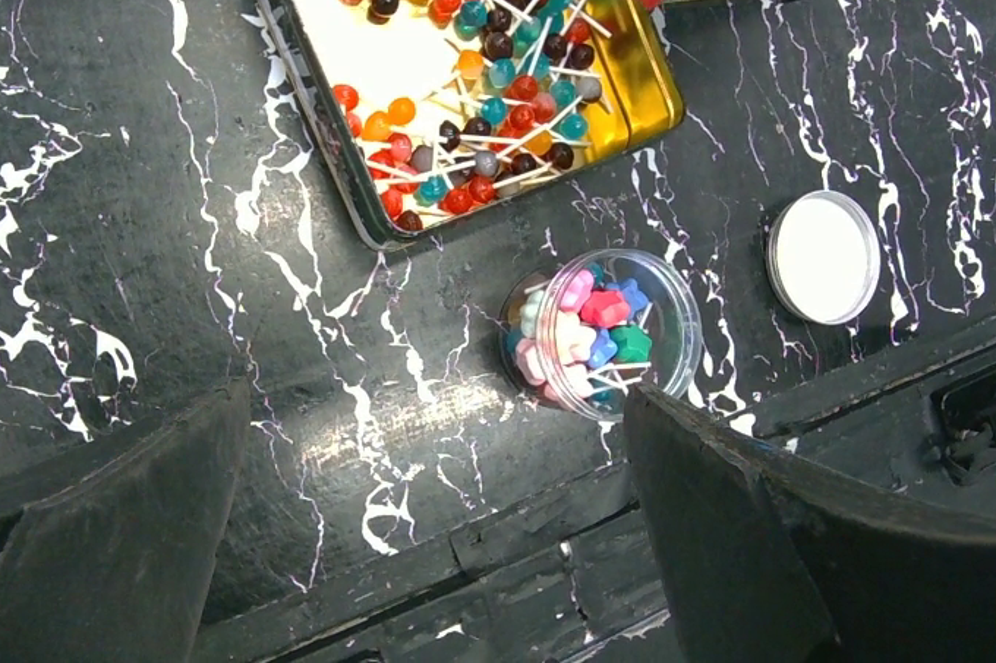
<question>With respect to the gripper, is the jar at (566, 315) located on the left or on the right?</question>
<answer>From what I can see, right.</answer>
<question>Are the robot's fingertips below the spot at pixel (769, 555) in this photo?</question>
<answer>Nope.</answer>
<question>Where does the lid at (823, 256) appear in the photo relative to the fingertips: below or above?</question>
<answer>The lid at (823, 256) appears above the fingertips in the photo.</answer>
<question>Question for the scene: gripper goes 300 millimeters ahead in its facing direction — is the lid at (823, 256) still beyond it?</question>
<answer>nope</answer>
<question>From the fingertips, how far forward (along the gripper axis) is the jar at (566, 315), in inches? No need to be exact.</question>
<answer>Roughly 5 inches.</answer>
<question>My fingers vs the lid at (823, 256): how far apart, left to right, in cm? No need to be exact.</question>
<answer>Roughly 25 centimeters right for the lid at (823, 256).</answer>
